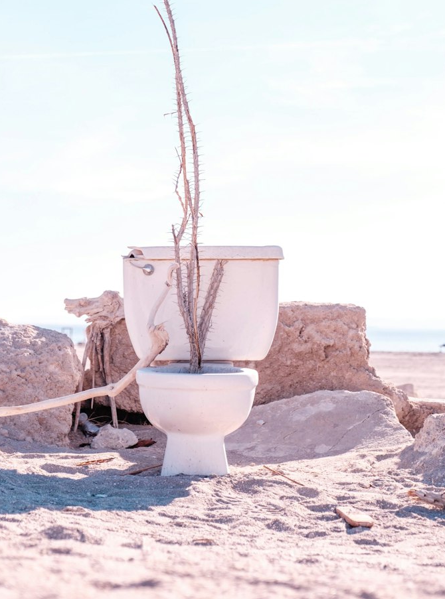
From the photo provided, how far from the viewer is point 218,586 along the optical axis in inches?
69.3

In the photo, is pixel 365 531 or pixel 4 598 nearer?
pixel 4 598

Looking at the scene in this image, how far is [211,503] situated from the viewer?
304 centimetres

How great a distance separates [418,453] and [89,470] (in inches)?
64.5

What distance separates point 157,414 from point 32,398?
144cm

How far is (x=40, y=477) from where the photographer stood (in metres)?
3.38

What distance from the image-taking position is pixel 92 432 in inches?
198

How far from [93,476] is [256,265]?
1342 mm

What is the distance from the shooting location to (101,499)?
9.76 feet

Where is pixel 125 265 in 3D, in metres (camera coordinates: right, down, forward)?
(-0.52, -0.18, 4.03)

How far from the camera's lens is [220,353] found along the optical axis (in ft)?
13.0

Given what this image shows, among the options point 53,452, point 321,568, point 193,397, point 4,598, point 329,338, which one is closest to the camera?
point 4,598

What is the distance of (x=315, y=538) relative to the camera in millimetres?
2560

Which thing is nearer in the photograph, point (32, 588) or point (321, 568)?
point (32, 588)

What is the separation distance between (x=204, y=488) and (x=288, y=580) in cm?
146

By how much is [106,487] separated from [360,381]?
273 cm

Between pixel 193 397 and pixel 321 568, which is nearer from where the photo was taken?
pixel 321 568

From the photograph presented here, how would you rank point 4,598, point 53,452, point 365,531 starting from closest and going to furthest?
1. point 4,598
2. point 365,531
3. point 53,452

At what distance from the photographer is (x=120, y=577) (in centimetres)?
175

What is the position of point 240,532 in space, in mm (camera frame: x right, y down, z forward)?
(57, 776, 2574)

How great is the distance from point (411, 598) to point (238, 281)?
2.39 metres

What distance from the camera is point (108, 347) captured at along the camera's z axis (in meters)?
5.36

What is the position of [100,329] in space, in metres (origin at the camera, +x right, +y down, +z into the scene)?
(-0.86, 0.21, 5.34)
